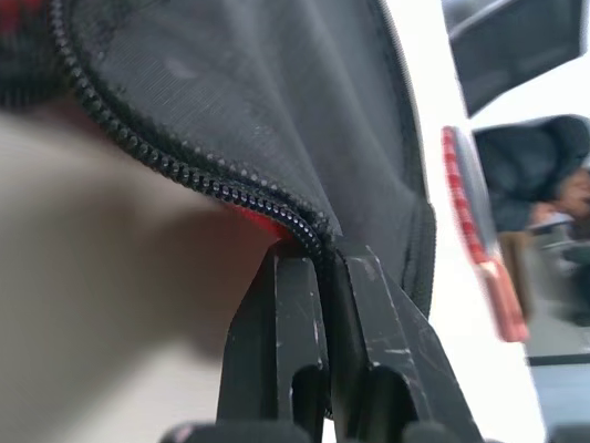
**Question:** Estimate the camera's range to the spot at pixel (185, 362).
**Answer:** 13 cm.

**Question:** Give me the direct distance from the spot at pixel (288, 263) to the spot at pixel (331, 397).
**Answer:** 2 cm.

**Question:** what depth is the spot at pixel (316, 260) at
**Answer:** 8 cm.

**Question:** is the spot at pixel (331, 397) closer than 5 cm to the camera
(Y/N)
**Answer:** N.

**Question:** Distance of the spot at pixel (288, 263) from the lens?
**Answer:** 8 cm.

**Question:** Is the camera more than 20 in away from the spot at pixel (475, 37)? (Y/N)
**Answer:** Y.

